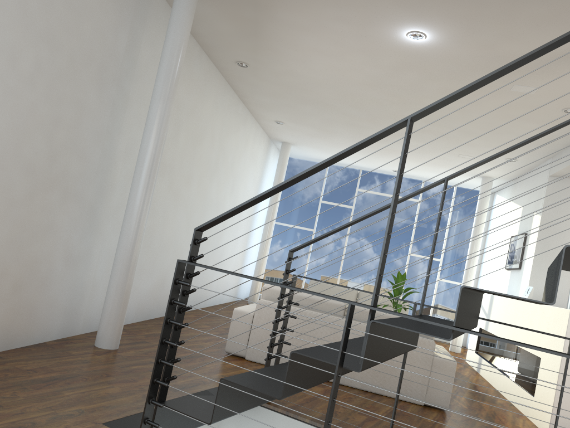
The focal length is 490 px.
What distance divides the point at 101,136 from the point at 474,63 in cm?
259

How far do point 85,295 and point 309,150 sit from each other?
4.74 m

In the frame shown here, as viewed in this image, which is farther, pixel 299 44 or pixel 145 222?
pixel 299 44

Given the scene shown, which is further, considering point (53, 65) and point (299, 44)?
point (299, 44)

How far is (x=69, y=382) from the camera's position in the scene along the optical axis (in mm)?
2356

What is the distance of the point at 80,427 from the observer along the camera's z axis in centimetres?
189

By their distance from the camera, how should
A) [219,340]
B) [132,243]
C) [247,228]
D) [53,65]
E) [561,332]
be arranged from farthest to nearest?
[247,228] → [219,340] → [561,332] → [132,243] → [53,65]

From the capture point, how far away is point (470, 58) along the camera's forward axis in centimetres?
343

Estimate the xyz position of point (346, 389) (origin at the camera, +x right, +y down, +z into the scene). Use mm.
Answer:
(418, 1101, 3352)

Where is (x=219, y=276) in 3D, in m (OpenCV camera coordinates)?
(-0.81, 0.62, 6.12)

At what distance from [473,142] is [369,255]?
3.02 m

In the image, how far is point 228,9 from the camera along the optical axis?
3.47 m

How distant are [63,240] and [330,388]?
1926 mm

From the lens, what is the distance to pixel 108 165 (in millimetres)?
3237

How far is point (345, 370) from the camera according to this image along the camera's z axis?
2241 mm

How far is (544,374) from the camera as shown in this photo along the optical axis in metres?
3.50

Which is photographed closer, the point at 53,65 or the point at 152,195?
the point at 53,65

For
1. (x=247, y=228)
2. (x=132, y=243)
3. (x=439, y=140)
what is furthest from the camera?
(x=247, y=228)

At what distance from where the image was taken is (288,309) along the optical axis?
2773mm

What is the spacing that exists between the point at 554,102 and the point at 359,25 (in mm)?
1738

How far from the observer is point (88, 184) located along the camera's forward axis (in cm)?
306

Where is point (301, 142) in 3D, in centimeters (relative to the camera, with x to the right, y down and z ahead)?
(23, -120, 701)

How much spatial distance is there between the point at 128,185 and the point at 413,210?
5365 millimetres
